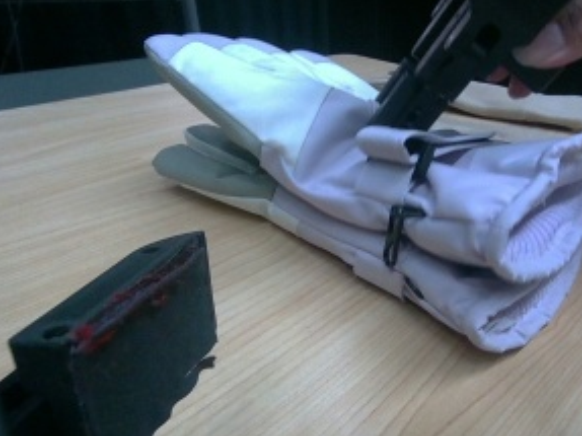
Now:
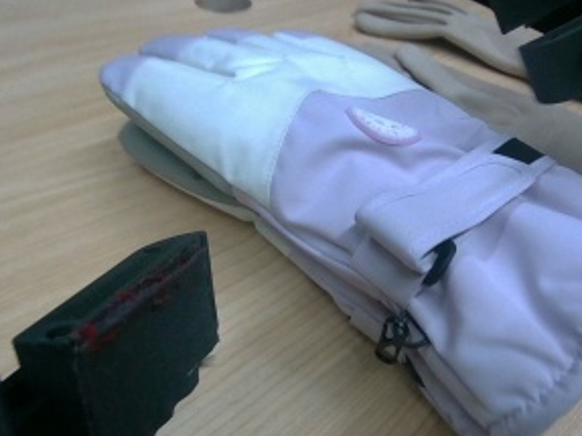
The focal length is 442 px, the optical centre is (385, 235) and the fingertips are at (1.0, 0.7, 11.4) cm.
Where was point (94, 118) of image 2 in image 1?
[125, 173]
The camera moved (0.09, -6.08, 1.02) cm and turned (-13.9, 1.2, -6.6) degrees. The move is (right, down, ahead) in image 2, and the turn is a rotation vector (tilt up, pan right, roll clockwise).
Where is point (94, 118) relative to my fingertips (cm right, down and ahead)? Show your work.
In image 1: (125, 173)
Lens distortion: small
Corrected for the turn = (125, 173) rotated by (13.9, -1.2, 6.6) degrees = (108, 22)
Disparity in y = 22 - 118 = -96 px
Pixels from centre = 22 - 235 = -213 px
Depth = (focal length · move down - pixels from centre · move ahead) / disparity = (442 · (-6.08) - (-213) · 1.02) / (-96) = (-2687.36 - (-217.26)) / (-96) = -2470.1 / (-96) = 25.7 cm
Right of the camera ≈ -17.1 cm
Down from the camera ≈ -6.9 cm
From the fingertips = (right, down, depth) - fingertips = (-17.1, -6.9, 25.7) - (1.0, 0.7, 11.4) = (-18.1, -7.6, 14.3) cm
If I closed now, would that point be between the fingertips? no
